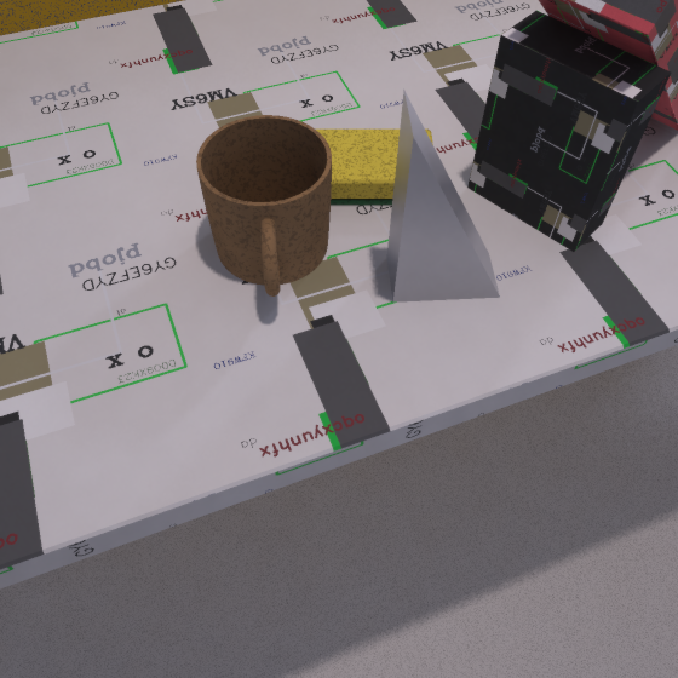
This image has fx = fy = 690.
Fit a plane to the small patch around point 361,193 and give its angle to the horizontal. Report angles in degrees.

87 degrees

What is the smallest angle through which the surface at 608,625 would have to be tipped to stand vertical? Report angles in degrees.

90 degrees

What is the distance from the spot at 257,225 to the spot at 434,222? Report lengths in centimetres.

11.5 centimeters

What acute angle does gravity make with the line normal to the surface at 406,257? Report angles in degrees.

90 degrees

